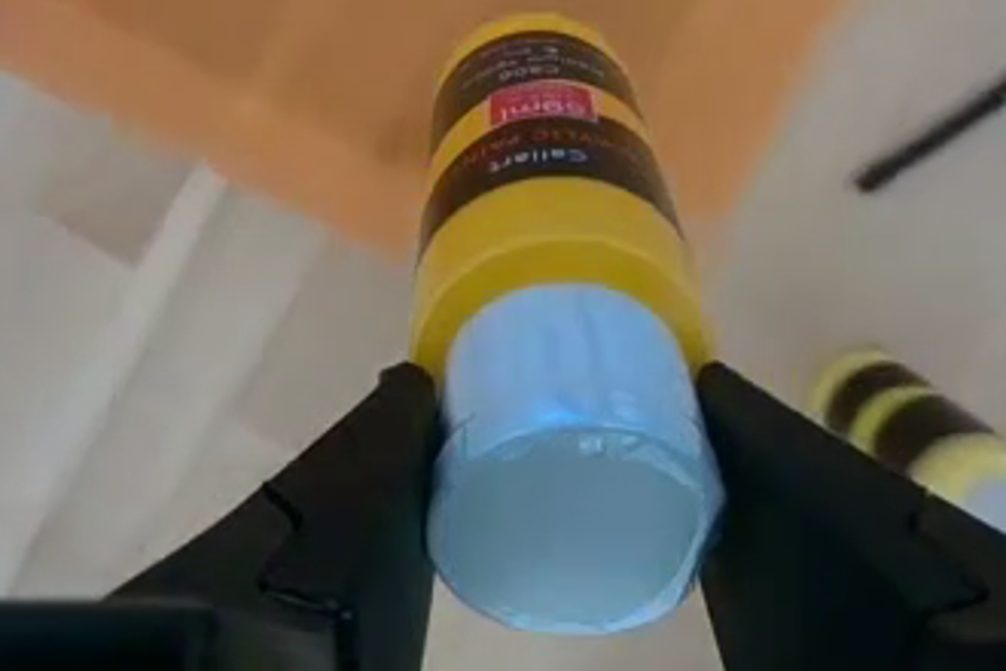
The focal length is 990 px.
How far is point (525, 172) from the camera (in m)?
0.118
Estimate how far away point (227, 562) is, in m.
0.063
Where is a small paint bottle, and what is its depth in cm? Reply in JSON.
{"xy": [879, 407], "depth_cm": 27.7}
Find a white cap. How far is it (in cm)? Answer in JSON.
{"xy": [574, 504], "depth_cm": 8.8}
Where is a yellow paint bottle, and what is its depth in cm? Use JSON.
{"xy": [562, 346], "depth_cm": 9.4}
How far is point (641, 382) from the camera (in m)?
0.091
